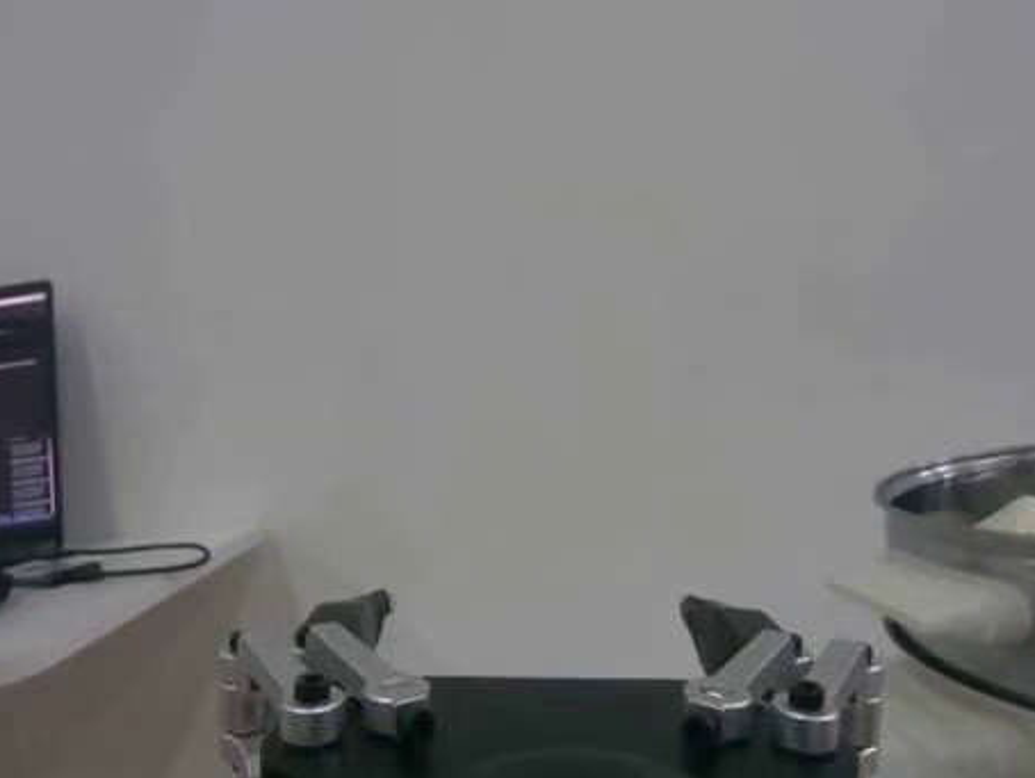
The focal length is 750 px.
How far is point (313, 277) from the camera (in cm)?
69.9
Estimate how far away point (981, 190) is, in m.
0.646
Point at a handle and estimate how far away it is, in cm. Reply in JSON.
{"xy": [954, 605], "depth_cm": 30.9}
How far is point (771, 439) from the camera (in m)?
0.674
